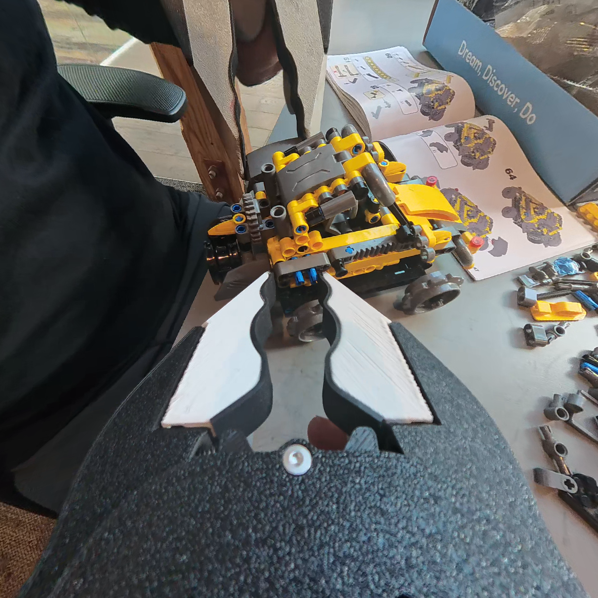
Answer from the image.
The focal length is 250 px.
What's the as-the-crow-flies distance from the spot at pixel x=137, y=184 to the dark-clothed person at x=81, y=226, in millimetres? A rough figure will do.
=> 94
Give an estimate of the distance between the chair armrest at x=123, y=90 and the blue box at x=524, y=106. [millimetres] A rough figure will do.
=> 487
In this picture, how far from the camera is the blue box at x=524, y=106, in millimetres? A rough figure will do.
=> 245
Along the viewing direction, how far away is the chair armrest at x=123, y=90, in millimetres? A rough figure will do.
=> 349
